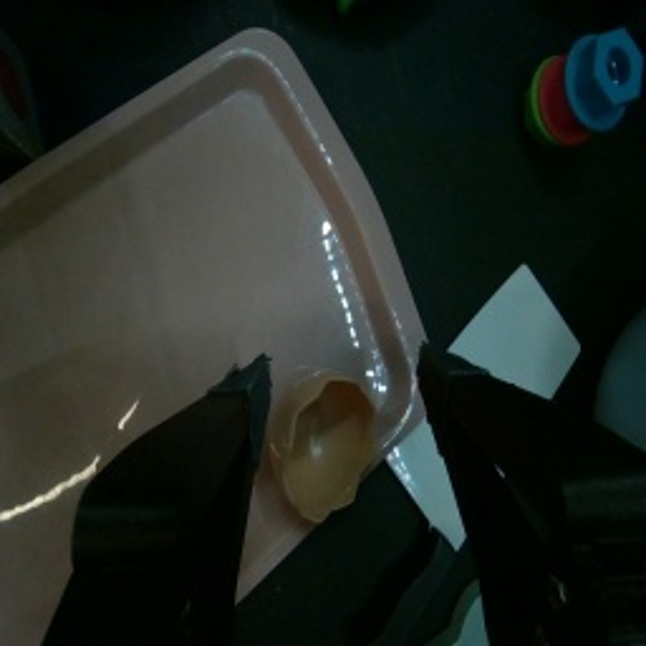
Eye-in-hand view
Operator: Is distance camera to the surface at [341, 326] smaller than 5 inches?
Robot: no
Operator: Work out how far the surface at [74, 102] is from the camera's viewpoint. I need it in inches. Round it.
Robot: 6 inches
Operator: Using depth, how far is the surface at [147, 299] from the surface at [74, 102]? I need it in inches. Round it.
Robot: 3 inches
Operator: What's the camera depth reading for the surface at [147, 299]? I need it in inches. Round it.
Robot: 6 inches
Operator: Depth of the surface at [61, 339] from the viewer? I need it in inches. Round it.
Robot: 6 inches
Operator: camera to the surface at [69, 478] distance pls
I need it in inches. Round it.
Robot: 6 inches
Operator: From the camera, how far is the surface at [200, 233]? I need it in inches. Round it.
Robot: 7 inches
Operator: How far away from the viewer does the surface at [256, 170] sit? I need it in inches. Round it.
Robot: 7 inches
